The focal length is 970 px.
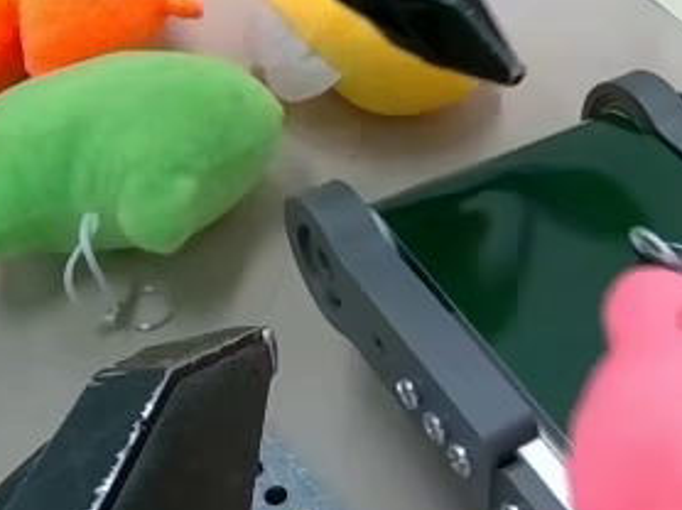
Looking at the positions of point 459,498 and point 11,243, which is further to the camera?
point 11,243

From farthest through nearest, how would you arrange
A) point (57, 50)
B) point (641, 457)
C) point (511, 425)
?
point (57, 50), point (511, 425), point (641, 457)

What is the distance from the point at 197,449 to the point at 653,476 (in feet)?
0.324

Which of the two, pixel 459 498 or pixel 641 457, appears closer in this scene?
pixel 641 457

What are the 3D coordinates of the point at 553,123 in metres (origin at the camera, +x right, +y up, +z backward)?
(0.081, 0.050, -0.367)

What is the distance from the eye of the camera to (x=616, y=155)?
0.871ft

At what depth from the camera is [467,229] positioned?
0.812 feet

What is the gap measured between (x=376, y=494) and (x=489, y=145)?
0.149 meters

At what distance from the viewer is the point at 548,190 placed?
25.7 cm

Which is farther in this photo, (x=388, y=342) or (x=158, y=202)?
(x=158, y=202)

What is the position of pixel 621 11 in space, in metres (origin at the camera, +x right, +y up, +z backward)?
(0.124, 0.108, -0.421)

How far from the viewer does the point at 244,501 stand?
9.2 centimetres

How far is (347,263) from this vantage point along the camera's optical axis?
0.235 metres

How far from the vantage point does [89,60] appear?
0.361m

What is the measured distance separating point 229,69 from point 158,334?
0.287ft

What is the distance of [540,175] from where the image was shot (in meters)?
0.262

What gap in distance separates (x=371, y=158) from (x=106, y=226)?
0.323ft

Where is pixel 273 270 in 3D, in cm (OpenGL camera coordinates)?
(-2.1, -0.5, -32.4)

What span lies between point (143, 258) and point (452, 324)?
144 millimetres

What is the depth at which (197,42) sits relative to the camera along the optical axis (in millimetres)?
414

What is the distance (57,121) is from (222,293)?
7.0cm

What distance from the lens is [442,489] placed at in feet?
0.863

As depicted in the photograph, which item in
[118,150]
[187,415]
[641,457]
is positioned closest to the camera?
[187,415]
